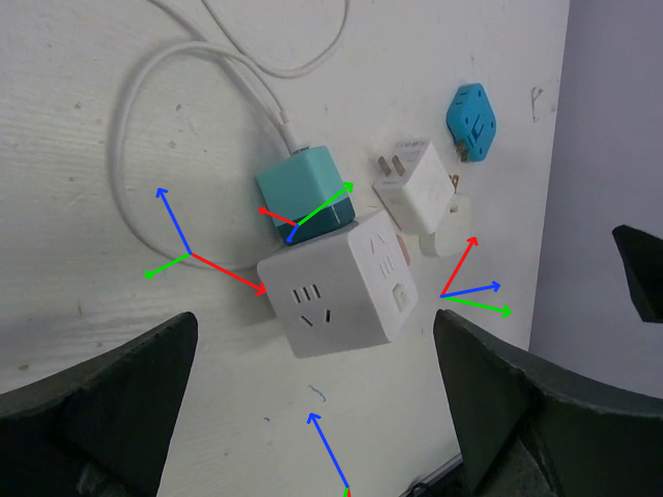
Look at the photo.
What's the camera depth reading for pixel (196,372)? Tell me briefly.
Close to 0.221 meters.

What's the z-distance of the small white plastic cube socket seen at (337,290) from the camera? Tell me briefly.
Roughly 0.197 meters from the viewpoint.

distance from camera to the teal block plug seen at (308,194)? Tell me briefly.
Maybe 0.212 meters.

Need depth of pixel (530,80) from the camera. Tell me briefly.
Looks like 0.503 meters.

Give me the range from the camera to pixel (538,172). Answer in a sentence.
The camera is 0.552 meters from pixel (538,172).

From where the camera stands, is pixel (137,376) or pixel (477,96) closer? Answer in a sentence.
That would be pixel (137,376).

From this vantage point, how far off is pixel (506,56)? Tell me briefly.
0.446 meters or so.

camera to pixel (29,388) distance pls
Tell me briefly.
0.086 meters.

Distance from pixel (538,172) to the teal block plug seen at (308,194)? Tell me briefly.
0.454 meters or so.

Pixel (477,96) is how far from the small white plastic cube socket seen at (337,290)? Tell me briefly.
About 0.278 meters apart.

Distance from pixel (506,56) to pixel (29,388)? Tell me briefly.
Approximately 0.505 meters.

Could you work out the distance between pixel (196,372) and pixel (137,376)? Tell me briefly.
Somewhere around 0.124 meters.

